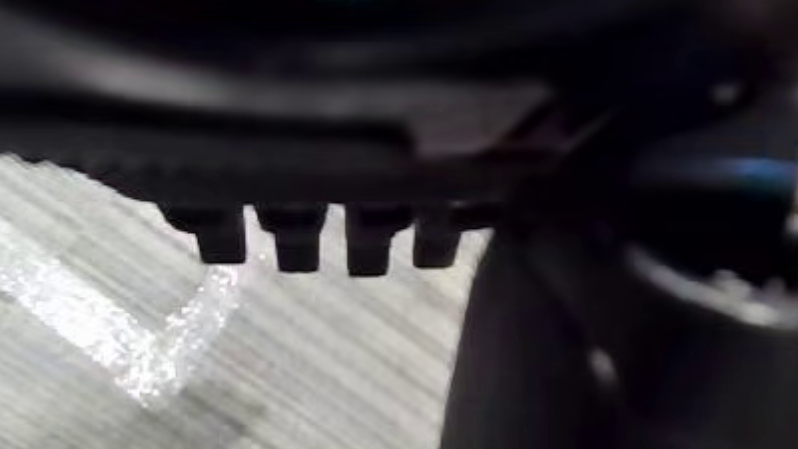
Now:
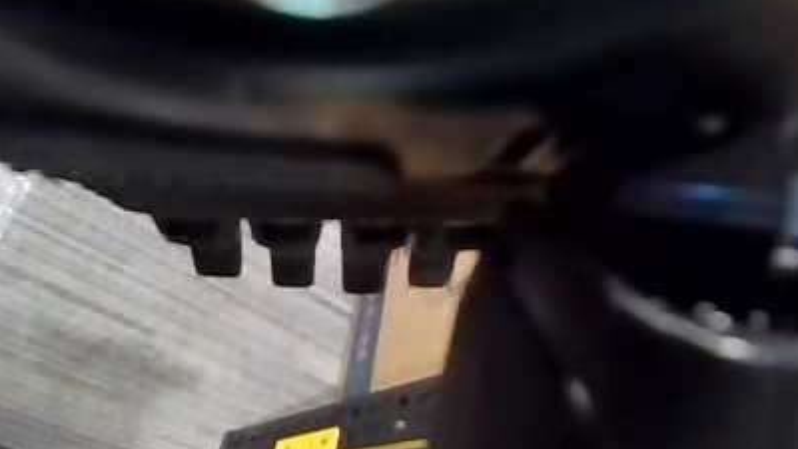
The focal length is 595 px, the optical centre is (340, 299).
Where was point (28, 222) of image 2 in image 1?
[218, 356]
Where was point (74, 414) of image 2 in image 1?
out of view
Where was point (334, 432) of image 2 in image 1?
out of view
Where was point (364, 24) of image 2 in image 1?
moved
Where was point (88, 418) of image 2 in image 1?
out of view
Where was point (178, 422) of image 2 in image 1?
out of view
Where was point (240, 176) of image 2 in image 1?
on the gripper
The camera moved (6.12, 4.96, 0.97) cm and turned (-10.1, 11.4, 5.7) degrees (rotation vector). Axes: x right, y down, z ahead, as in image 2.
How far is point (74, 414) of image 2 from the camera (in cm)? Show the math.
In image 1: out of view, so can't triangulate
Depth: about 58.7 cm
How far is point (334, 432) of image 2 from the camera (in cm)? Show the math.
In image 1: out of view, so can't triangulate
Depth: about 51.3 cm
